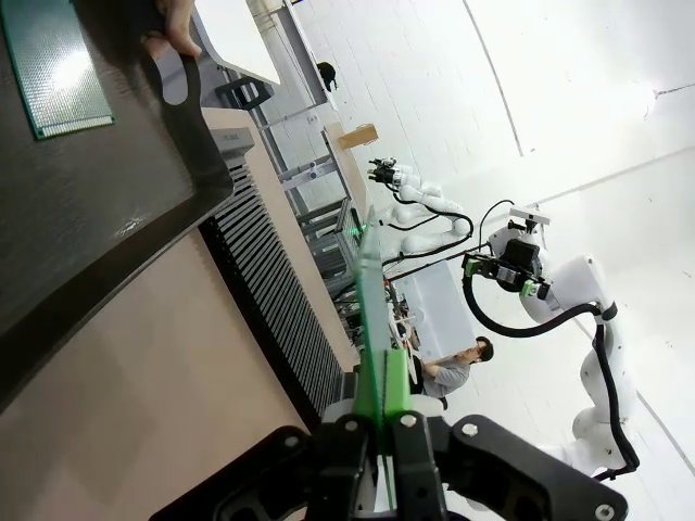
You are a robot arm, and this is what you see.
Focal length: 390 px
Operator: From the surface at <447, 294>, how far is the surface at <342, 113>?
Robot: 2.29 m
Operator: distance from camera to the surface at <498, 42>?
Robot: 3.36 m
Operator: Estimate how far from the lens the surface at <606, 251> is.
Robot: 4.19 m
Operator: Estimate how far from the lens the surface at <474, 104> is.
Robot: 3.69 m
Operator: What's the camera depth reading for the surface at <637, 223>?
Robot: 3.98 m
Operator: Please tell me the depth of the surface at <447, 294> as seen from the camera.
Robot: 2.53 m
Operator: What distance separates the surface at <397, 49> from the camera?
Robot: 3.49 m
